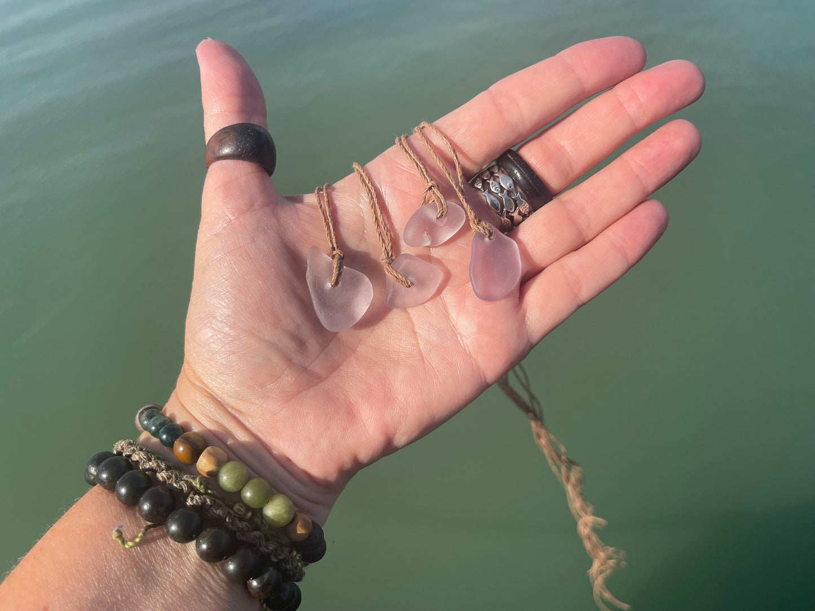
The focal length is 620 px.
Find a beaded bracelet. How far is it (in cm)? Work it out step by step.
Location: (236, 481)
Edge pixels: (141, 408), (325, 550)
Size in the image = √((325 - 141)² + (550 - 408)²) = 232 px
Real size ≈ 6.1 cm
Depth = focal length · real size / size in the image = 620 · 6.1 / 232 = 16.3 cm
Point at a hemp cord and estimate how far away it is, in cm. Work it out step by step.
Location: (216, 508)
Edge pixels: (120, 441), (304, 571)
Size in the image = √((304 - 120)² + (571 - 441)²) = 225 px
Real size ≈ 5.8 cm
Depth = focal length · real size / size in the image = 620 · 5.8 / 225 = 16.0 cm
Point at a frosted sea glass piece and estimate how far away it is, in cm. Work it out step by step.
Location: (339, 296)
Edge pixels: (309, 249), (356, 321)
Size in the image = √((356 - 309)² + (321 - 249)²) = 86 px
Real size ≈ 2.6 cm
Depth = focal length · real size / size in the image = 620 · 2.6 / 86 = 18.7 cm
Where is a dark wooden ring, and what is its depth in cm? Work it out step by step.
Location: (242, 146)
Edge pixels: (207, 142), (276, 151)
Size in the image = √((276 - 207)² + (151 - 142)²) = 70 px
Real size ≈ 2.1 cm
Depth = focal length · real size / size in the image = 620 · 2.1 / 70 = 18.6 cm
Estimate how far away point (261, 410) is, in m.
0.18
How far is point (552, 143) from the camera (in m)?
0.22
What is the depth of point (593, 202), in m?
0.21
